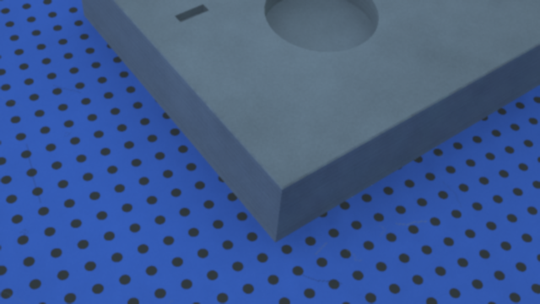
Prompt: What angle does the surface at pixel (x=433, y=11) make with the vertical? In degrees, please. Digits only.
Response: 90

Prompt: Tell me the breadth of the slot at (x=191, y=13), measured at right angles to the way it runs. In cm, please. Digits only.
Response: 0.4

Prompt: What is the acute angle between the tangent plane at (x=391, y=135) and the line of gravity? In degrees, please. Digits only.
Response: 0

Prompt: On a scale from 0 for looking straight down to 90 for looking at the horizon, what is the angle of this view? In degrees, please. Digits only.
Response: 39

